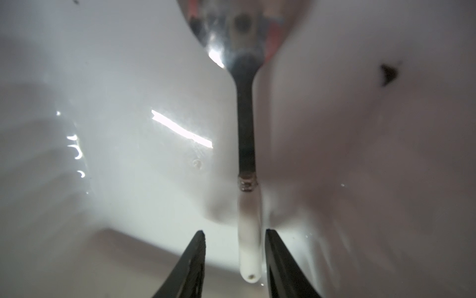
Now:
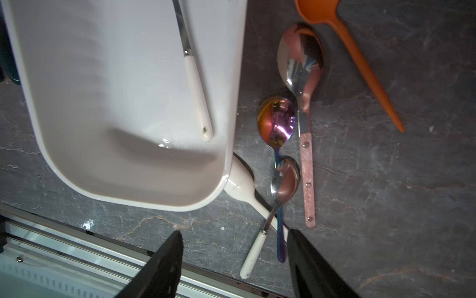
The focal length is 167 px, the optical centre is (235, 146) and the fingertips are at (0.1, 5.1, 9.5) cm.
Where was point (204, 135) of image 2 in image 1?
[250, 280]
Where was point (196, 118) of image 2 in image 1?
[240, 259]
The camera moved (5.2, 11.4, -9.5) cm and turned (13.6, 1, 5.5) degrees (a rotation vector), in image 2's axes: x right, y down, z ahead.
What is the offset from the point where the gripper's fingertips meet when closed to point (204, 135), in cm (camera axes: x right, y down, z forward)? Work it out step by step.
Match in image 1: (250, 280)
Lens distortion: small
With the camera's turn undone = (250, 280) rotated by (-13.6, -1, -5.5) degrees = (269, 359)
Parallax in y = 359 - 135 = 224 px
Pixels from centre = 359 - 146 = 213 px
Depth = (focal length × move down - pixels from centre × move ahead) / parallax = (167 × 11.4 - 213 × (-9.5)) / 224 = (1903.8 - (-2023.5)) / 224 = 3927.3 / 224 = 17.5 cm
Right of the camera = (x - centre x) × depth / focal length = (204 - 235) × 17.5 / 167 = -3.2 cm
Down from the camera = (y - centre y) × depth / focal length = (135 - 146) × 17.5 / 167 = -1.2 cm
Offset = (right, down, depth) - fingertips = (-3.2, -1.2, 17.5) - (0.1, 5.1, 9.5) = (-3.3, -6.3, 8.0) cm
Between the fingers? no
